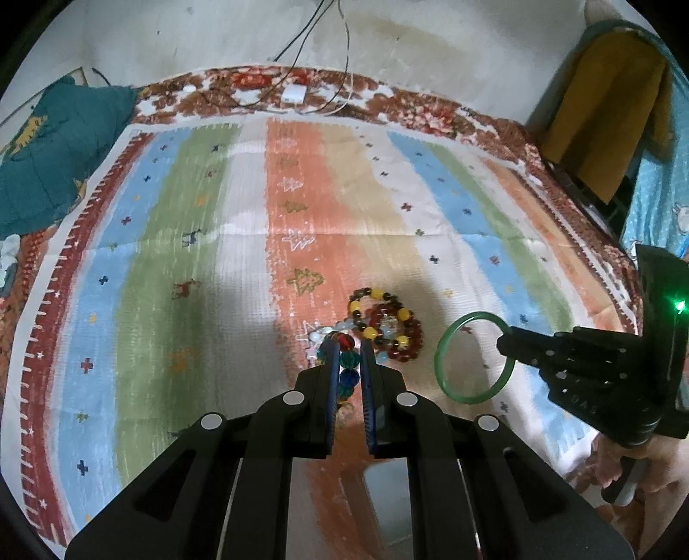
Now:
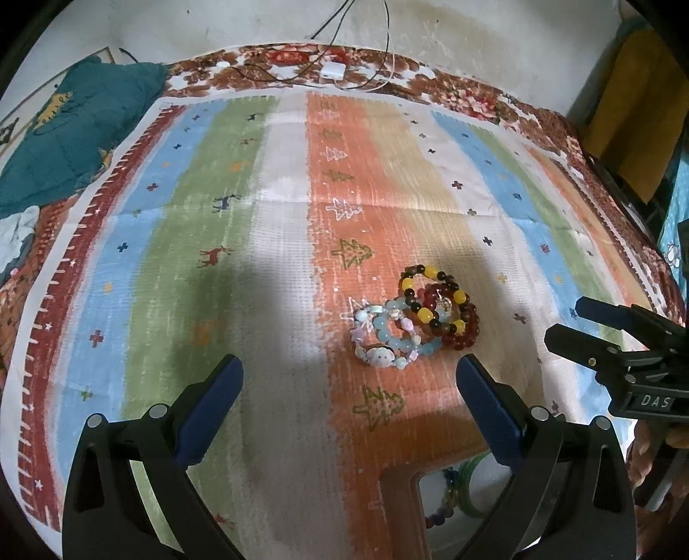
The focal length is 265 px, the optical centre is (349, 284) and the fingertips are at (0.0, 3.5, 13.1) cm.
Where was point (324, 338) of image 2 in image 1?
[283, 357]
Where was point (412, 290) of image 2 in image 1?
[359, 312]
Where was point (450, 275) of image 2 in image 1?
[394, 295]
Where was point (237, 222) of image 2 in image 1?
[203, 256]
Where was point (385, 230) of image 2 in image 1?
[335, 257]
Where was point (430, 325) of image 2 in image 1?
[375, 342]
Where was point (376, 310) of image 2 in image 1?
[327, 331]
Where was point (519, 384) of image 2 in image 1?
[466, 389]
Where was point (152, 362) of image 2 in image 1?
[138, 385]
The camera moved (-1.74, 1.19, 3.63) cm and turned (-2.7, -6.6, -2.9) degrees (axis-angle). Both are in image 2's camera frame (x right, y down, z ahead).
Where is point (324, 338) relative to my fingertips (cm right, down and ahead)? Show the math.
Same point in image 1: (283, 357)
Lens distortion: too large to triangulate
Depth ≈ 21.9 cm
Right of the camera = (x - centre x) × depth / focal length = (324 - 349) × 21.9 / 265 = -2.1 cm
Down from the camera = (y - centre y) × depth / focal length = (338 - 284) × 21.9 / 265 = 4.5 cm
From the fingertips = (right, down, depth) - fingertips = (-2.1, 4.5, 21.9) - (0.0, 3.5, 13.1) = (-2.1, 1.0, 8.8) cm
Between the fingers? no
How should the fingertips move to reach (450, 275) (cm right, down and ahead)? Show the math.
Same point in image 1: (394, 295)
Lens distortion: too large to triangulate
Depth ≈ 26.5 cm
Right of the camera ≈ 10.6 cm
Down from the camera ≈ -1.0 cm
From the fingertips = (right, down, depth) - fingertips = (10.6, -1.0, 26.5) - (0.0, 3.5, 13.1) = (10.6, -4.5, 13.4) cm
Between the fingers? no
